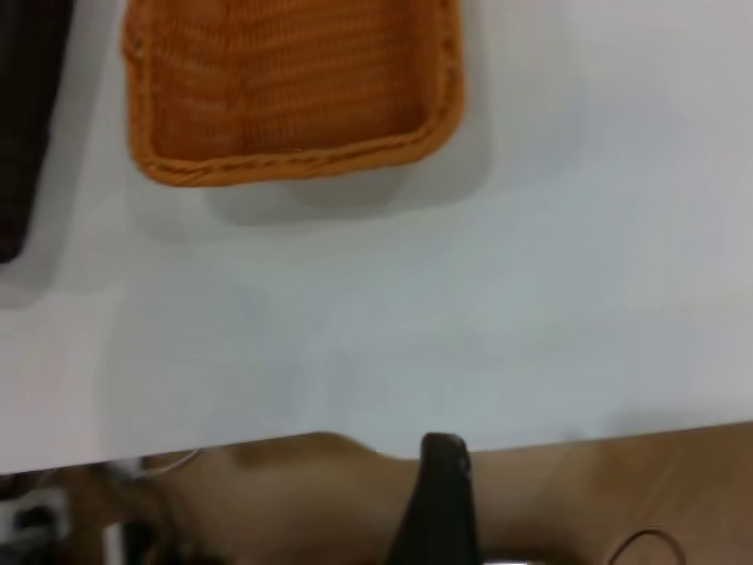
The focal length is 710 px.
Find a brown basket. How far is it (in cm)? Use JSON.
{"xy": [288, 88], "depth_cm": 50.3}
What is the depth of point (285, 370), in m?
0.470
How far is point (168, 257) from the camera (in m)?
0.501
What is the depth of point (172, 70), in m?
0.478
